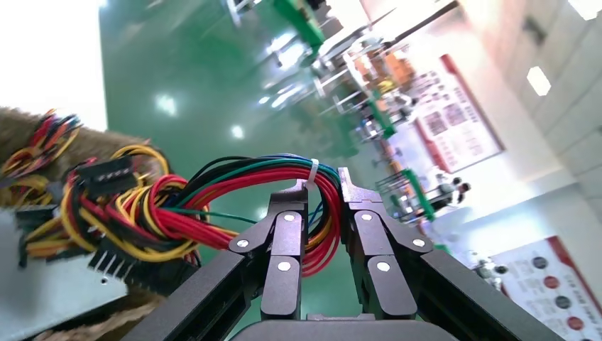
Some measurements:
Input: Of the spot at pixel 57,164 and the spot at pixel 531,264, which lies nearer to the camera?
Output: the spot at pixel 57,164
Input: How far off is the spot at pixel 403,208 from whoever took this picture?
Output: 6.50 m
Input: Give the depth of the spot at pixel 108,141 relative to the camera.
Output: 0.34 m
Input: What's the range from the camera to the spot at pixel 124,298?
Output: 0.32 m
